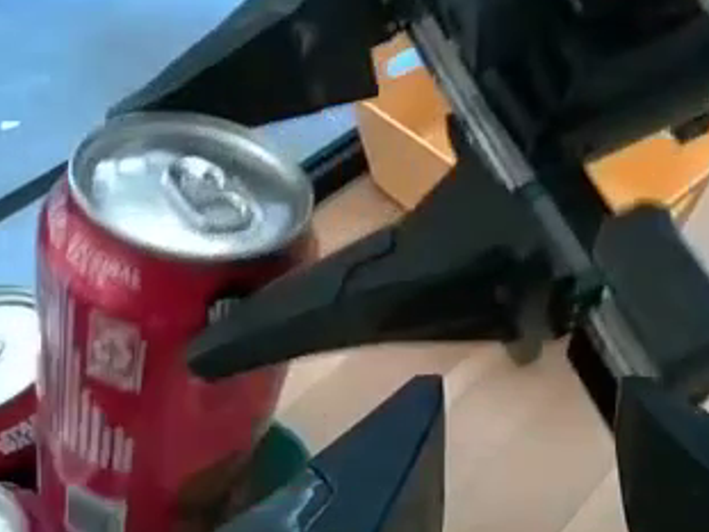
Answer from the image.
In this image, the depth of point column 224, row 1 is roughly 236.6 cm.
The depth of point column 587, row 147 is 17.0 cm.
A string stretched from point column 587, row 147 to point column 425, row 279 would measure 5.3 cm.
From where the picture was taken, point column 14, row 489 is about 23.7 cm away.
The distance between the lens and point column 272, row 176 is 17.7 cm.
